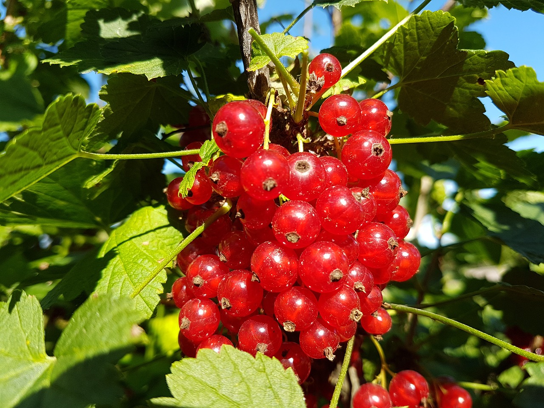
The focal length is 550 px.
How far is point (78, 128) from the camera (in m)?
0.106
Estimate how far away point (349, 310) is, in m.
0.100
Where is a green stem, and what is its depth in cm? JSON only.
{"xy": [450, 137], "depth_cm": 12.3}
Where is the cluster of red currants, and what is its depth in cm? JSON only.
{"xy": [292, 234], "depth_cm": 9.7}
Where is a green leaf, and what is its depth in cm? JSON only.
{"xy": [131, 44], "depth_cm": 12.7}
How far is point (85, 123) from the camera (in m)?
0.106
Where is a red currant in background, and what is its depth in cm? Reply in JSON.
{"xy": [238, 129], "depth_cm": 9.8}
